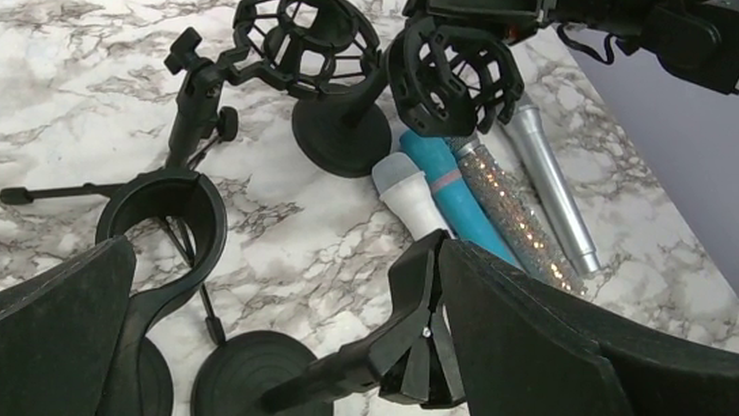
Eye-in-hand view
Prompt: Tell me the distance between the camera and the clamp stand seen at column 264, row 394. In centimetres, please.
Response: Its depth is about 38.9 cm.

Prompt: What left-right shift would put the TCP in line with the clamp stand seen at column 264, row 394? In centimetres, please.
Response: Just about 2.9 cm to the left.

